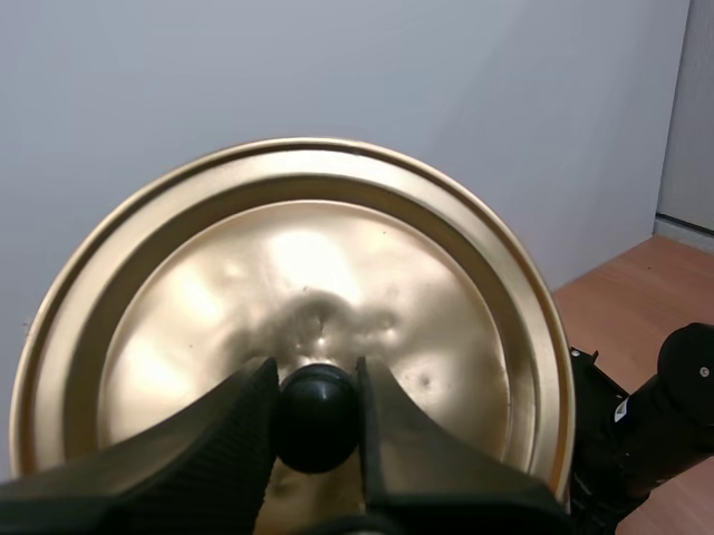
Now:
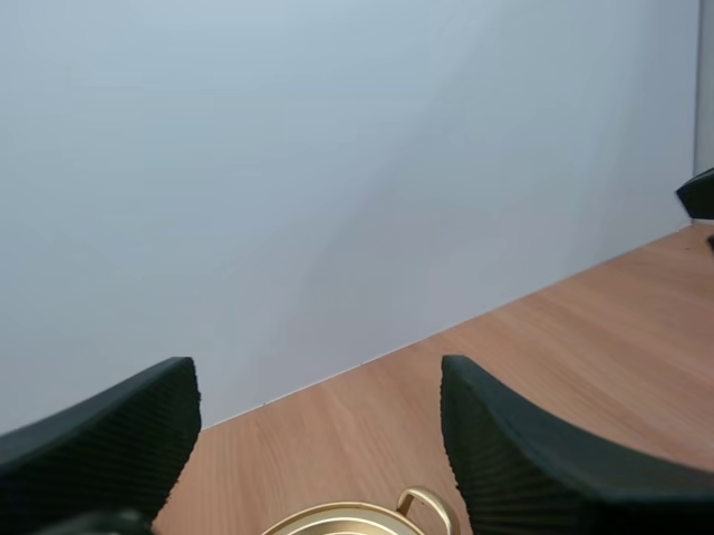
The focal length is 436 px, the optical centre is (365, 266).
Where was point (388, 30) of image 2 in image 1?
[403, 77]
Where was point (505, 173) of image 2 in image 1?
[509, 207]
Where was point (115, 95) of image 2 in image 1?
[109, 176]
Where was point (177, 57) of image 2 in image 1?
[176, 129]
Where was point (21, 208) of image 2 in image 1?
[14, 303]
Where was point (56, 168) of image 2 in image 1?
[48, 259]
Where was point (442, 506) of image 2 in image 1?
out of view
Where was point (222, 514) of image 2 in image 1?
out of view
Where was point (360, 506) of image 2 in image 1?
out of view
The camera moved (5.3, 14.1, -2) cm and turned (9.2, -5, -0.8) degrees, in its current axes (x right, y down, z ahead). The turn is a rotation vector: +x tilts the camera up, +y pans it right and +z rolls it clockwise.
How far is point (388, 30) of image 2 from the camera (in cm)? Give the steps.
Same point in image 1: (403, 77)
Lens distortion: small
Corrected for the turn = (403, 77) rotated by (-9.2, 5, 0.8) degrees = (441, 155)
Shift in y = 155 - 30 = 125 px
Pixels from centre = 155 - 266 = -111 px
Depth = (focal length * move down - pixels from centre * move ahead) / shift = (436 * 14.1 - (-111) * (-2)) / 125 = (6147.6 - 222) / 125 = 5925.6 / 125 = 47.4 cm
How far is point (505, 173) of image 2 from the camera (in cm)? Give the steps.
Same point in image 1: (509, 207)
Lens distortion: small
Corrected for the turn = (509, 207) rotated by (-9.2, 5, 0.8) degrees = (552, 279)
Shift in y = 279 - 173 = 106 px
Pixels from centre = 279 - 266 = 13 px
Depth = (focal length * move down - pixels from centre * move ahead) / shift = (436 * 14.1 - 13 * (-2)) / 106 = (6147.6 - (-26)) / 106 = 6173.6 / 106 = 58.2 cm
